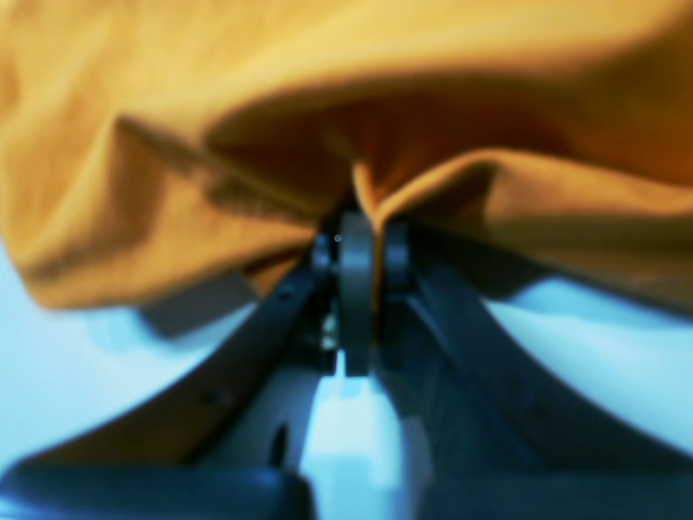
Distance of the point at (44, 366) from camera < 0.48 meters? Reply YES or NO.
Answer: YES
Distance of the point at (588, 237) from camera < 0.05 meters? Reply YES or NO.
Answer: NO
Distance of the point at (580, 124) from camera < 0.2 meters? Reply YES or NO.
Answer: YES
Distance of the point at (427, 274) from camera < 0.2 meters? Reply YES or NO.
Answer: YES
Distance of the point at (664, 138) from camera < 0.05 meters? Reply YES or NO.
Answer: NO
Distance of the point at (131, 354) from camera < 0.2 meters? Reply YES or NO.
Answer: YES
